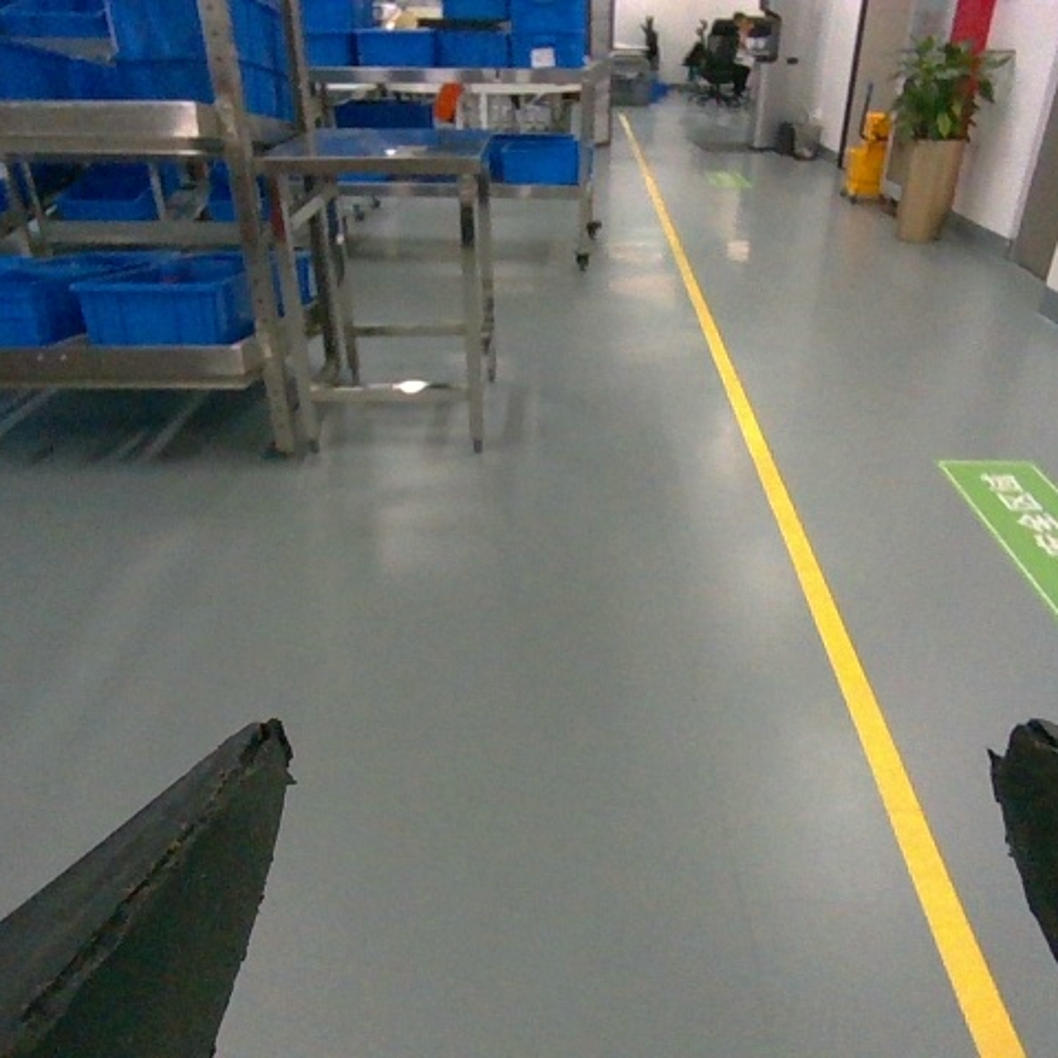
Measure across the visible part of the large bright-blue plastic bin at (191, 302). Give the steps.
Actual span: about 38.5 cm
Edges: (87, 320), (248, 293)
Span in pixels = sqrt((248 - 87)^2 + (320 - 293)^2) = 163 px
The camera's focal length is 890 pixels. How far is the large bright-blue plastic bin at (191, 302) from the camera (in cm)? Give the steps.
Distance from the camera = focal length * actual span / span in pixels = 890 * 38.5 / 163 = 210.2 cm
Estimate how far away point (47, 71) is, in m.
2.186
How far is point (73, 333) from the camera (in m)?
2.330
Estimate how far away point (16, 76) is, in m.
2.072
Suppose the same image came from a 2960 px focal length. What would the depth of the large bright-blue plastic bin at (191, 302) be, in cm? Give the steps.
Distance from the camera = focal length * actual span / span in pixels = 2960 * 38.5 / 163 = 699.1 cm
